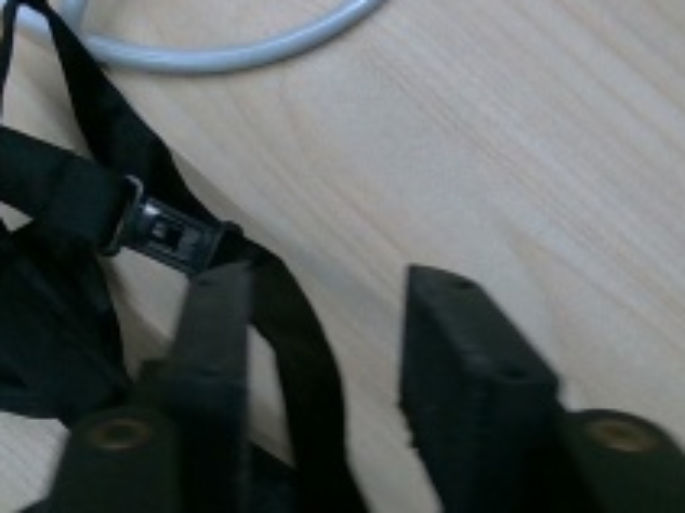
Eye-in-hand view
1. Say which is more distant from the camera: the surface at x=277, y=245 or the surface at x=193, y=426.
The surface at x=277, y=245
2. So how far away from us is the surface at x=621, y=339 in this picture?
0.174m
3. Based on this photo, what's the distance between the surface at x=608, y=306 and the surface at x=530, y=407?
0.108m
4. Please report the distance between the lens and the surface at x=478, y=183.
0.173m
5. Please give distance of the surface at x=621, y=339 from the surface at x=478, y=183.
0.050m
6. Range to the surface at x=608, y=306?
0.174m
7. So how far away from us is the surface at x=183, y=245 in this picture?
0.138m
